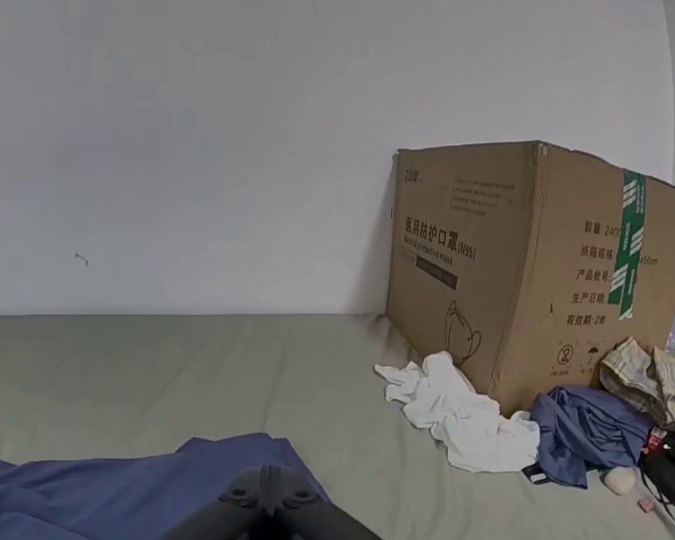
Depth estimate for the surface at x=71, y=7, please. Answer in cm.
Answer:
About 81.7 cm from the camera.
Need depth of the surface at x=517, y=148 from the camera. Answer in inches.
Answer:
Its depth is about 24.0 in.
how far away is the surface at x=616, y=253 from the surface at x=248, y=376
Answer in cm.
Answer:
That's roughly 75.9 cm.
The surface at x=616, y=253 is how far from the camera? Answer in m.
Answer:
I'd say 0.637 m.
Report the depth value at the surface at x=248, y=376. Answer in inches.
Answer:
I'd say 30.0 in.
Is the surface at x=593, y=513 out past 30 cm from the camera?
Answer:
yes
